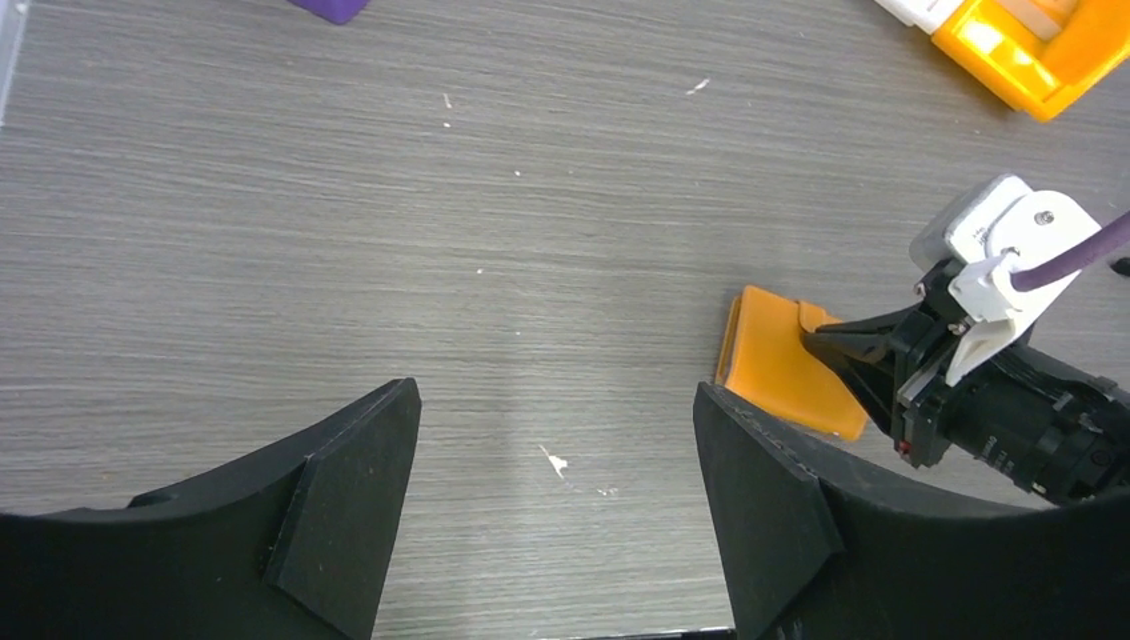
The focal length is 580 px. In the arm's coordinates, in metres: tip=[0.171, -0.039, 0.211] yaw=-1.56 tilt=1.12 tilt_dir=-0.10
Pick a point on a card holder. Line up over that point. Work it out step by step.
Card holder: pixel (773, 360)
Where the gripper would land: (481, 429)
Gap right in the picture ~ 0.182 m
Gap up in the picture ~ 0.045 m
Picture right, in the arm's axes = (cos(yaw), sin(yaw)) = (cos(-1.56), sin(-1.56)) = (0.011, -1.000)
Picture up, in the arm's axes = (-sin(yaw), cos(yaw)) = (1.000, 0.011)
Move = gap right * picture right + gap up * picture up = 0.182 * (0.011, -1.000) + 0.045 * (1.000, 0.011) = (0.047, -0.182) m
New position = tip + move = (0.171, -0.039) + (0.047, -0.182) = (0.218, -0.221) m
Distance to move = sqrt(0.047**2 + (-0.182)**2) = 0.188 m
Lined up to begin with (within 0.02 m)? 0.188 >= 0.02, so no
